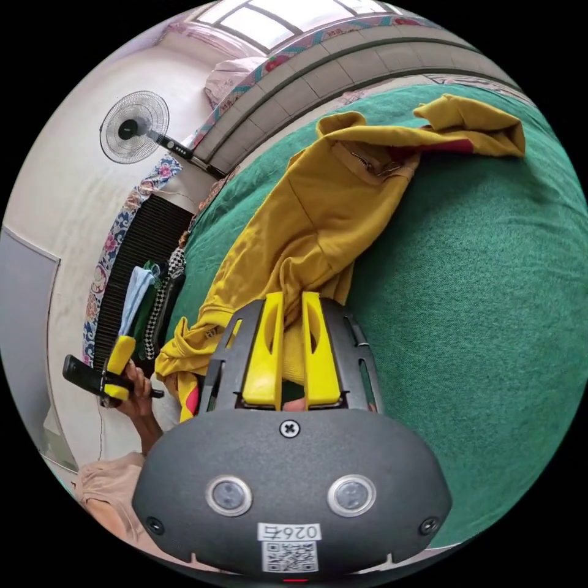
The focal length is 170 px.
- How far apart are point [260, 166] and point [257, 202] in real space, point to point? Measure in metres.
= 0.239
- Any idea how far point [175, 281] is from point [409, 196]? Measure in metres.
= 1.220
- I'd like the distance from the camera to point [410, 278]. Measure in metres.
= 0.197
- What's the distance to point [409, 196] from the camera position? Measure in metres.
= 0.219
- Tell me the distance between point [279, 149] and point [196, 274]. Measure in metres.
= 0.718
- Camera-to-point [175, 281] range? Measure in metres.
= 0.954
